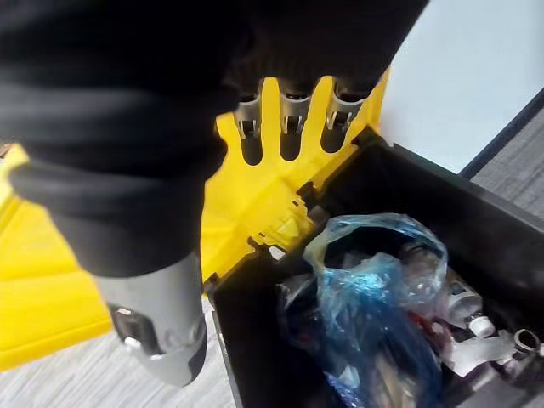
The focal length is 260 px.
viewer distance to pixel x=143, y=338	7.5 cm
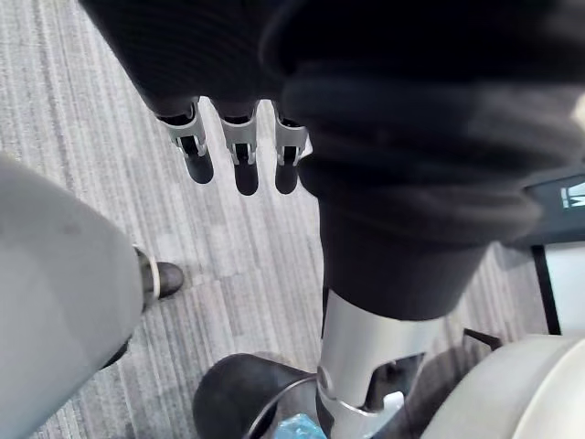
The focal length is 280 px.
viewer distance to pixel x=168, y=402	49.0 cm
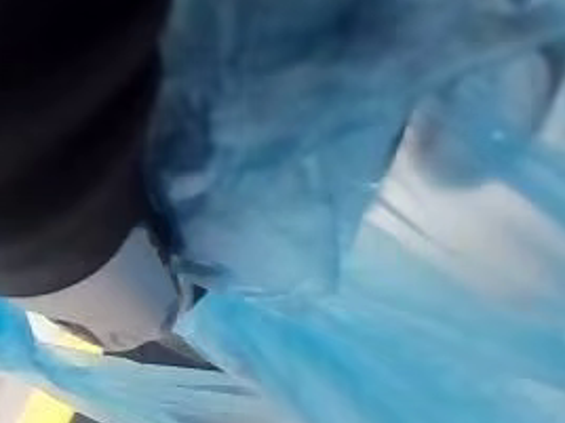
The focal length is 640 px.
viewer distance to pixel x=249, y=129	14.7 cm
